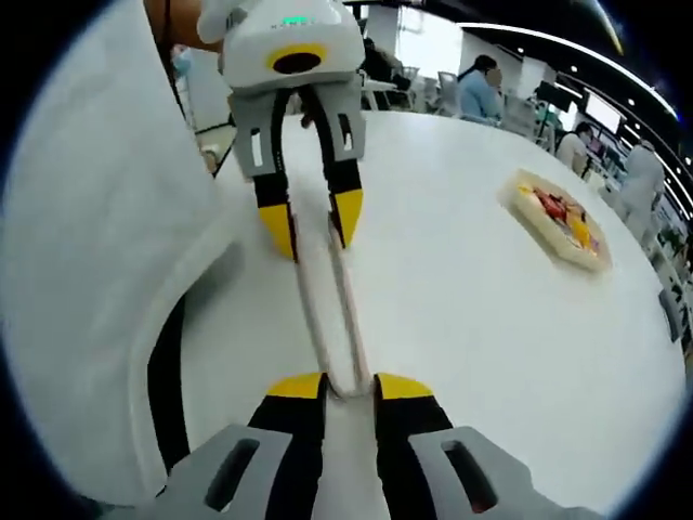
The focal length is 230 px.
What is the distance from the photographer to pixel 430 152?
34.5 centimetres

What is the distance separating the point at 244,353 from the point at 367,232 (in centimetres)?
13.9

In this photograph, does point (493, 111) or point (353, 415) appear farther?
point (493, 111)

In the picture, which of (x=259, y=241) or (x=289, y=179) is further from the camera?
(x=289, y=179)

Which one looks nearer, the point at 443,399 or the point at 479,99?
the point at 443,399

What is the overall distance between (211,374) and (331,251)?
0.128 m

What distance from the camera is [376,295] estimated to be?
158 mm

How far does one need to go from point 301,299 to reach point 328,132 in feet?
0.376

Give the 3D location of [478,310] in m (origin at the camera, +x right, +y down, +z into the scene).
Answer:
(0.095, 0.031, 0.151)

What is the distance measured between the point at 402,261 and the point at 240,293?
0.126m

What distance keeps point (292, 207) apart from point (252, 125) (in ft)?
0.353

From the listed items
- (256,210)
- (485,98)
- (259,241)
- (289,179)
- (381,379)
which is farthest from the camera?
(485,98)

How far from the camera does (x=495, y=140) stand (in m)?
0.512

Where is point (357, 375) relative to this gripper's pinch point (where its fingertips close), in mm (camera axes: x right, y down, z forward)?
(-7, 6, -6)

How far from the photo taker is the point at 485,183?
288mm

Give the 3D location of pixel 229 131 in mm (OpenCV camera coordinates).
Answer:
(-2035, -2293, 2946)

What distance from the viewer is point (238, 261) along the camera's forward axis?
0.173 m

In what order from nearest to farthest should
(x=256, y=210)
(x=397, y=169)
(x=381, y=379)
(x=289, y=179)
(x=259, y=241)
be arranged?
(x=381, y=379) → (x=259, y=241) → (x=256, y=210) → (x=289, y=179) → (x=397, y=169)

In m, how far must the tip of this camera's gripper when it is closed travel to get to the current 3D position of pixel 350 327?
0.025

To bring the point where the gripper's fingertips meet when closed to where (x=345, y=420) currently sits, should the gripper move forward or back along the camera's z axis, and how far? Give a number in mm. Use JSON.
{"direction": "back", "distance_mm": 23}

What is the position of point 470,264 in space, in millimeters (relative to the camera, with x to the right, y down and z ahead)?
(104, -3, 180)

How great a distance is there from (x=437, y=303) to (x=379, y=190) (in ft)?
0.487

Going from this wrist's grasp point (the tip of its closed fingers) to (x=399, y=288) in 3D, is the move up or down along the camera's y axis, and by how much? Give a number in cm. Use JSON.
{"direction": "up", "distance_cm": 4.1}

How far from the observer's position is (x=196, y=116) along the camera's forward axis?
111.15 inches

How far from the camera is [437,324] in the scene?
0.472 ft

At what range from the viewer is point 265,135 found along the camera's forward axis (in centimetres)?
12.4

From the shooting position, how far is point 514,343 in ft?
0.432
